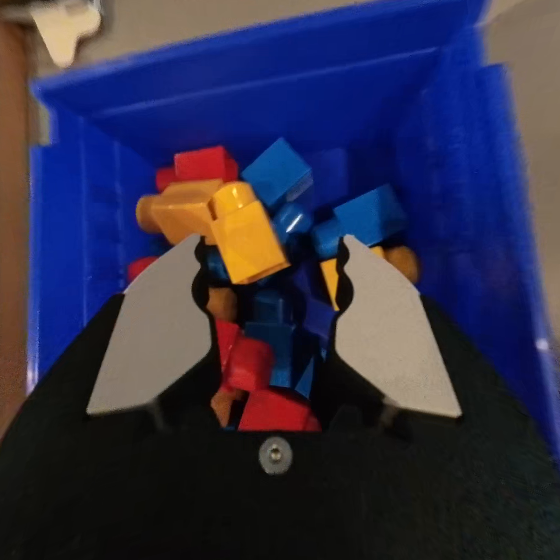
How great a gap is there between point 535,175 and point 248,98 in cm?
19.7

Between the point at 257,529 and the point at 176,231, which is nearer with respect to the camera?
the point at 257,529

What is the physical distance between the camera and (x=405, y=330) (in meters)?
0.081

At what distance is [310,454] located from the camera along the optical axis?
0.053 metres

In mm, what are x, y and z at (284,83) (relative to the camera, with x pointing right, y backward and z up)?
(2, -144, 106)

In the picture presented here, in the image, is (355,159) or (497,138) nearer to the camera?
(497,138)

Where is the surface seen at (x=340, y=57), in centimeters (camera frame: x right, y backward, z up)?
(2.9, -13.1, 10.9)

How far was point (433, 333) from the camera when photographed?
0.081 m

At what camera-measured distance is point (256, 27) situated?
4.63 inches

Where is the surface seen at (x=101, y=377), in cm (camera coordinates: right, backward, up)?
(-4.1, -6.7, -2.2)

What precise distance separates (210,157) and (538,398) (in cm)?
20.5

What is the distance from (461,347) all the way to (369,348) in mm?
24

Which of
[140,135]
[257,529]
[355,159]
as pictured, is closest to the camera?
[257,529]

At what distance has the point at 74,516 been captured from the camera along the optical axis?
4.5 cm

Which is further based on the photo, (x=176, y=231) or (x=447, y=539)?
(x=176, y=231)

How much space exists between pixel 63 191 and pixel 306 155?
6.27 inches

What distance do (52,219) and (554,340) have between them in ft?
0.992

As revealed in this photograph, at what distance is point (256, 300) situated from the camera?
0.632 ft

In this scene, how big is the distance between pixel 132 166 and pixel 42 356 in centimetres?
12.9

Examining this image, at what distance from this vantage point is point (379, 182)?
0.673 ft

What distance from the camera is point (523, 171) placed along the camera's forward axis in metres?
0.194

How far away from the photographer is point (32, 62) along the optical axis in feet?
0.831

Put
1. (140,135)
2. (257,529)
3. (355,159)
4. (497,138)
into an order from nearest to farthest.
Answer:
1. (257,529)
2. (497,138)
3. (140,135)
4. (355,159)
